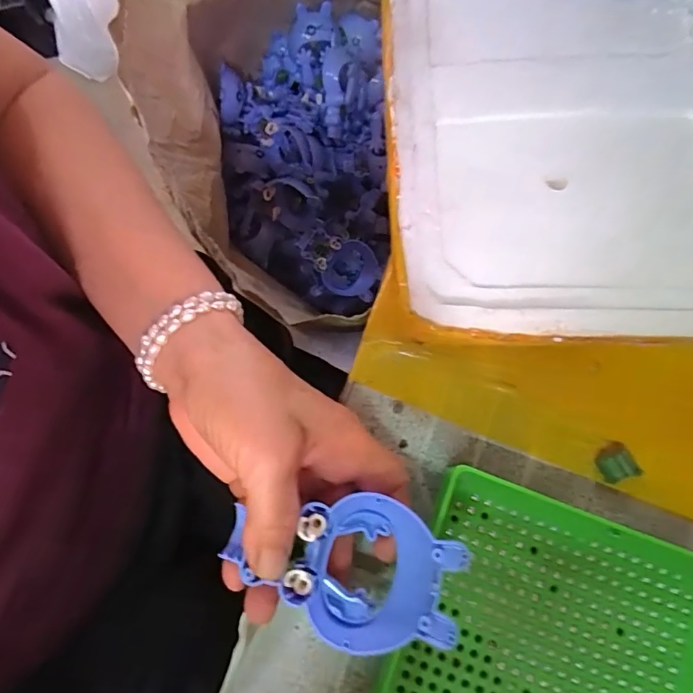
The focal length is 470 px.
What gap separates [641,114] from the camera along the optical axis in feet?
0.868

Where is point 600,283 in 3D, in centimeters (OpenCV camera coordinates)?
(13.2, -3.3, 24.6)

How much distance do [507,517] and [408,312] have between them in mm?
118

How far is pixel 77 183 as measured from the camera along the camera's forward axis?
0.244m

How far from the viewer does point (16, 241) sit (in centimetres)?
21.1

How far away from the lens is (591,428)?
0.265 metres

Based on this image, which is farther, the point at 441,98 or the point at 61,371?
the point at 441,98

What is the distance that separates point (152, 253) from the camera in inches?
9.36

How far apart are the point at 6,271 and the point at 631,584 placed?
331 mm

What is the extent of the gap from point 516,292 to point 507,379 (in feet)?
0.166

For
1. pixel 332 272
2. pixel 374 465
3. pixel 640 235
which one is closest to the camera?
pixel 374 465

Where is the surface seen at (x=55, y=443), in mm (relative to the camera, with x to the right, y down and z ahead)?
(-152, 51, 248)

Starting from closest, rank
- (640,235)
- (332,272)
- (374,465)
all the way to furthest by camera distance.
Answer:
1. (374,465)
2. (640,235)
3. (332,272)

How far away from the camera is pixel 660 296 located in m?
0.243

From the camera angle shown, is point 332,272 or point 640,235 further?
point 332,272

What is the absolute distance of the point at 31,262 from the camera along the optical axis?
219 millimetres

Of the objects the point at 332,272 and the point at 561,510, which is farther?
the point at 332,272

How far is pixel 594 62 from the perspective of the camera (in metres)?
0.270

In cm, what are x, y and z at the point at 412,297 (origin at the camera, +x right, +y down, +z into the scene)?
(3.3, -2.5, 23.8)

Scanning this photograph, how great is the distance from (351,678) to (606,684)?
4.85 inches

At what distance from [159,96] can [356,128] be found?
25.1 cm

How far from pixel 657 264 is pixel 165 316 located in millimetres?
253

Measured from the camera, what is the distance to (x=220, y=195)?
47.9 centimetres
